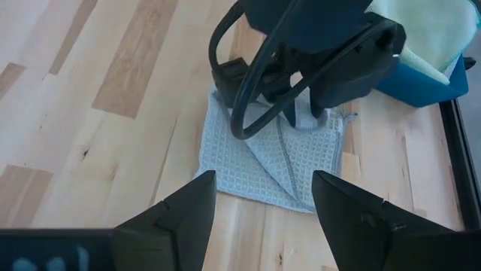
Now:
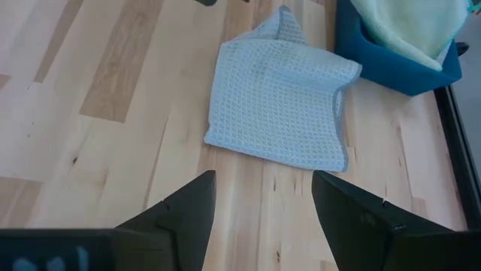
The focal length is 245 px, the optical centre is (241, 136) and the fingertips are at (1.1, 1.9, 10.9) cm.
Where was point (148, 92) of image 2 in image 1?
[159, 90]
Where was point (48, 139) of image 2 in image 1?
[60, 131]
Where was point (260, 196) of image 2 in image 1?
[263, 200]
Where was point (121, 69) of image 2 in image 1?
[134, 66]
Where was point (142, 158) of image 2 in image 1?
[151, 156]
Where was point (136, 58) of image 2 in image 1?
[149, 55]
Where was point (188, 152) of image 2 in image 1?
[195, 152]
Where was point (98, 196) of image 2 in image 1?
[107, 191]
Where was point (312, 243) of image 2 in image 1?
[314, 247]
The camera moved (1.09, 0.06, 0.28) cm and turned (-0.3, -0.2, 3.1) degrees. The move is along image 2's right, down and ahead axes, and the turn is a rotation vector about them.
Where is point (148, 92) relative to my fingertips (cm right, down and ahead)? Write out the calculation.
Same point in image 1: (159, 90)
Lens distortion: small
With the camera's turn undone = (159, 90) rotated by (0.3, 0.2, -3.1) degrees = (157, 93)
Disparity in x = 157 - 148 = 9 px, too small to triangulate
Estimated depth ≈ 28.7 cm
Right of the camera = (x - centre x) × depth / focal length = (148 - 241) × 28.7 / 245 = -10.9 cm
Down from the camera = (y - centre y) × depth / focal length = (92 - 136) × 28.7 / 245 = -5.2 cm
From the fingertips = (right, down, depth) - fingertips = (-10.9, -5.2, 28.7) - (1.1, 1.9, 10.9) = (-12.0, -7.1, 17.8) cm
Between the fingers? no
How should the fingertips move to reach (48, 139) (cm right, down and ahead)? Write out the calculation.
Same point in image 1: (60, 131)
Lens distortion: small
With the camera's turn undone = (60, 131) rotated by (0.3, 0.2, -3.1) degrees = (61, 139)
Disparity in x = 61 - 48 = 13 px
Pixels from centre = 61 - 241 = -180 px
Depth = (focal length × move right - pixels from centre × move ahead) / disparity = (245 × 1.09 - (-180) × 0.28) / 13 = (267.05 - (-50.4)) / 13 = 317.45 / 13 = 24.4 cm
Right of the camera ≈ -19.6 cm
Down from the camera ≈ 0.3 cm
From the fingertips = (right, down, depth) - fingertips = (-19.6, 0.3, 24.4) - (1.1, 1.9, 10.9) = (-20.7, -1.6, 13.5) cm
Between the fingers? no
